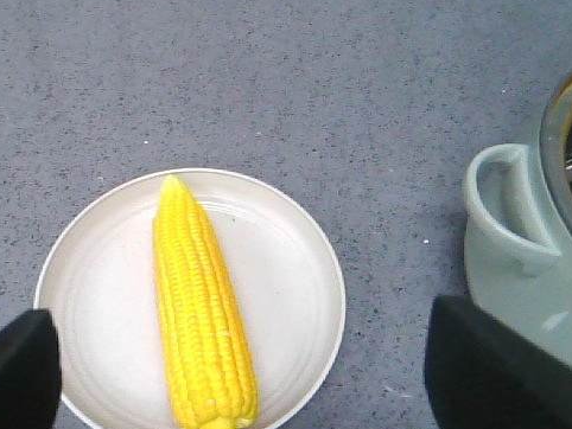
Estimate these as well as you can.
(1) In this picture, how far from the camera is the spot at [55, 347], in m? Leave out the unit.
Solution: 0.108
(2) Range to the spot at [143, 372], in m? Leave out the unit.
Solution: 0.359
(3) How long would a straight line from the spot at [143, 372] to the spot at [124, 111] be, in m? Leave out the unit.
Solution: 0.228
(4) Which is the more distant of the spot at [462, 389] and the spot at [342, 309]?
Solution: spot at [342, 309]
(5) Depth estimate for the spot at [410, 7], please. (Unit: m) Leave out the unit.
Solution: 0.597
(6) If I'm looking through this camera, how far away is the spot at [124, 111], in m? Leave out the unit.
Solution: 0.484
(7) Find the distance between the spot at [297, 418] and the spot at [342, 309]. (Unit: m) Leave out the unit.
Solution: 0.071
(8) What's the length of the vector from the spot at [55, 347] to the spot at [410, 7], in m? Leave out the unit.
Solution: 0.567
